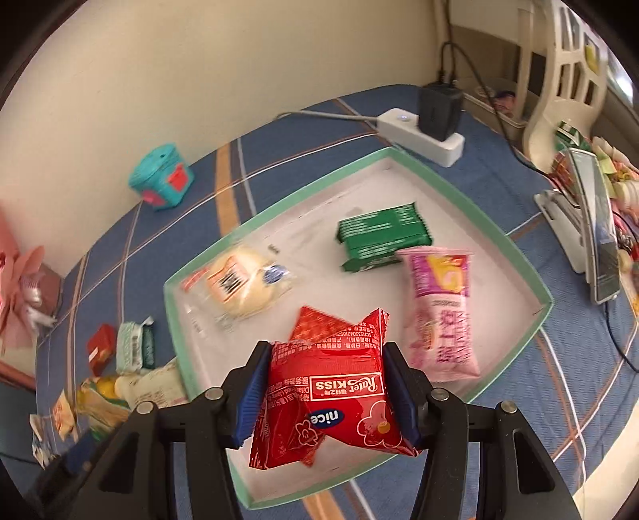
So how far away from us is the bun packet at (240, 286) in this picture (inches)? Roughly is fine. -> 7
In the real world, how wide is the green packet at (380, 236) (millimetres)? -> 47
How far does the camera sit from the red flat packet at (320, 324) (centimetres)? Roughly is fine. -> 20
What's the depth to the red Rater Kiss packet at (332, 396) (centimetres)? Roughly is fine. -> 8
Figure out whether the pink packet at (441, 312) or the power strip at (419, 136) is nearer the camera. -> pink packet
